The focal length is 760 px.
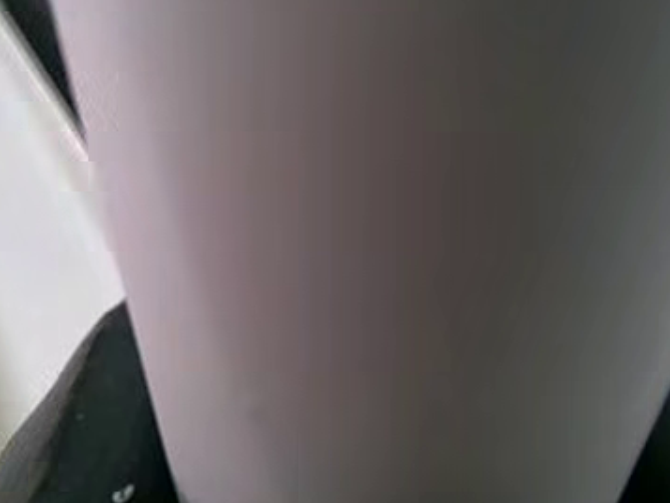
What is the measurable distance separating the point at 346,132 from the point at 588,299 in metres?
0.022

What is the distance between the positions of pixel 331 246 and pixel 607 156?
0.018 metres

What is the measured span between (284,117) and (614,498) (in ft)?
0.132

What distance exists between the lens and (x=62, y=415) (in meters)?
0.062

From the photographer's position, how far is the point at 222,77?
0.047 m

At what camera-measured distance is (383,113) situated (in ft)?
0.148

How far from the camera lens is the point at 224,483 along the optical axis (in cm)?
5.7

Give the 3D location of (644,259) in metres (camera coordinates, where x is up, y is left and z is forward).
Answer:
(-0.001, -0.022, 0.054)

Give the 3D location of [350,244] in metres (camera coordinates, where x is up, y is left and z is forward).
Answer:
(0.000, -0.001, 0.050)

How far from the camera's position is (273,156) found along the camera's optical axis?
0.048 m

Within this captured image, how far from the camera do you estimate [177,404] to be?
5.7 centimetres

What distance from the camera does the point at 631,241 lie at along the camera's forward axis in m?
0.052

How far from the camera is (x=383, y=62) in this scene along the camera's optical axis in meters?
0.044

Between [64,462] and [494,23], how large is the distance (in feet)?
0.148

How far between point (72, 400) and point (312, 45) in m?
0.037

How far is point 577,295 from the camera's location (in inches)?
2.11

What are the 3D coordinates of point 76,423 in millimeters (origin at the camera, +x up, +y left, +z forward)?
(-14, 21, 61)
